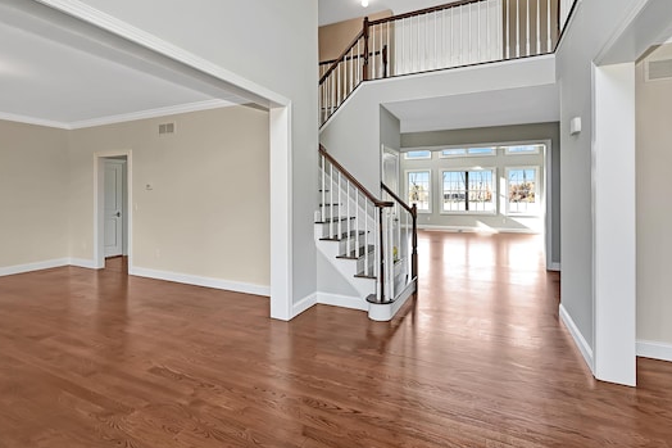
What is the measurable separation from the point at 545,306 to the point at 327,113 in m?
4.13

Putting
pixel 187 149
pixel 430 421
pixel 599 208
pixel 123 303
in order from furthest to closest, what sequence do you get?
pixel 187 149, pixel 123 303, pixel 599 208, pixel 430 421

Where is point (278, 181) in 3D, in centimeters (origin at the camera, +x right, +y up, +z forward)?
(-63, 47, 386)

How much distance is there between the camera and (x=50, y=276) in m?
6.06

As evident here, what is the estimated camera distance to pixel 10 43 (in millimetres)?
3227

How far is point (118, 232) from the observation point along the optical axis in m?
8.04

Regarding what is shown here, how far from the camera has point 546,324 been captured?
3.76 meters

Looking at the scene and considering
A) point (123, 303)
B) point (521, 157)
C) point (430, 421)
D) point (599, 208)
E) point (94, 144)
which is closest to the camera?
point (430, 421)

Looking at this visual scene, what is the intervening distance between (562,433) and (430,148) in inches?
260

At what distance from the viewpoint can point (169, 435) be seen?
204 cm

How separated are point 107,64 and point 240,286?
10.4 feet

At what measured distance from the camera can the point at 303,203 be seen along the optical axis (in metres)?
4.14

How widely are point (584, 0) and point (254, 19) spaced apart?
2.83 meters

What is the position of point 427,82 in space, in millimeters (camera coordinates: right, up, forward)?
(1209, 1864, 4568)

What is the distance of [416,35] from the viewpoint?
5.15 m

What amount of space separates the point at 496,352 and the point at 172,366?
9.12 ft

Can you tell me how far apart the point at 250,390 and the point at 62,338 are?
2.27m

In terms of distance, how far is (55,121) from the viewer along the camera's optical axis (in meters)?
6.66

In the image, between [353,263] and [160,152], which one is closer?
[353,263]

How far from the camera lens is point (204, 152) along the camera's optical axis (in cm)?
541

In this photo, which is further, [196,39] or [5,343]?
[5,343]

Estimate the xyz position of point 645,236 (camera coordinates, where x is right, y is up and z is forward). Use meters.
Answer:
(2.60, -0.11, 2.92)

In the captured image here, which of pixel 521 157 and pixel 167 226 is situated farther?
pixel 521 157
